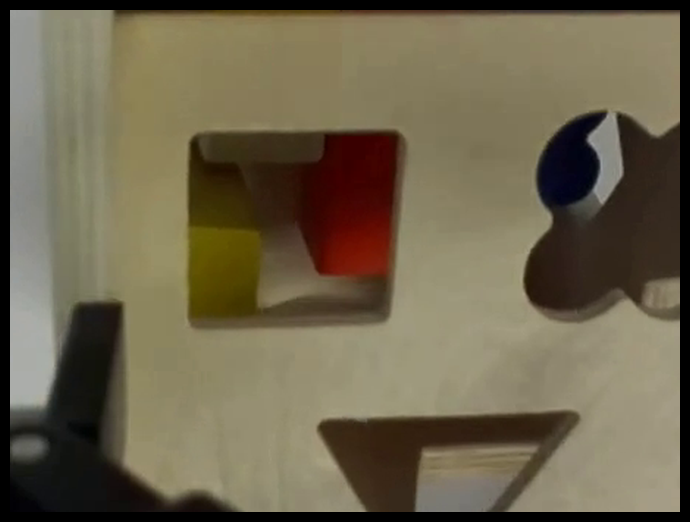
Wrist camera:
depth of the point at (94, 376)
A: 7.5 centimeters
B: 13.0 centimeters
B: 13.0 centimeters
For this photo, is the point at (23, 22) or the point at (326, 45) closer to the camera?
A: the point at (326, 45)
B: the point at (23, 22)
A: the point at (326, 45)
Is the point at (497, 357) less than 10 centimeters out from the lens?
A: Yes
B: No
B: No
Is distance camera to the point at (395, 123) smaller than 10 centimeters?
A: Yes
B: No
B: No
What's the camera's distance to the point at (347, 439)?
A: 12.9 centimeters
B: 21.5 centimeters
B: 21.5 centimeters
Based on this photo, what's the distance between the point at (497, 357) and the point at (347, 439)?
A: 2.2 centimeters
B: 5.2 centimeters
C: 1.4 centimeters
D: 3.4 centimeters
D: 3.4 centimeters
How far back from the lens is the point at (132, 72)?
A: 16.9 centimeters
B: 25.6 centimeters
A: 16.9 centimeters
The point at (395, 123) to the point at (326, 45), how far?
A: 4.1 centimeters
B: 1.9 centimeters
B: 1.9 centimeters
